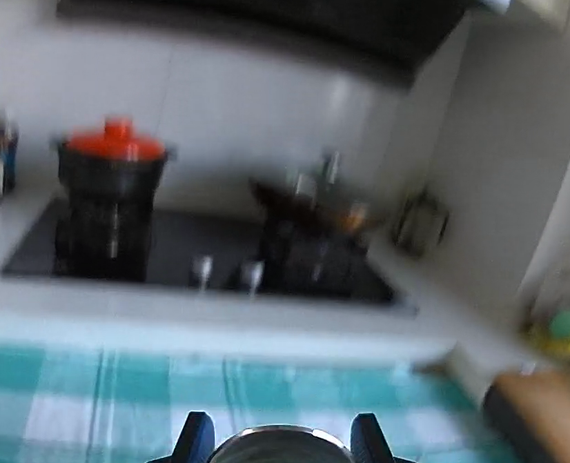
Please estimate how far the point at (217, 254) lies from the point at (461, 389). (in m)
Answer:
0.519 m.
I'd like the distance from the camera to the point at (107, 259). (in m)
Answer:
0.675 m.
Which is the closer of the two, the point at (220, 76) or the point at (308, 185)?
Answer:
The point at (308, 185).
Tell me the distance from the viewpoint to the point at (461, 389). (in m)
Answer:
0.674 m.
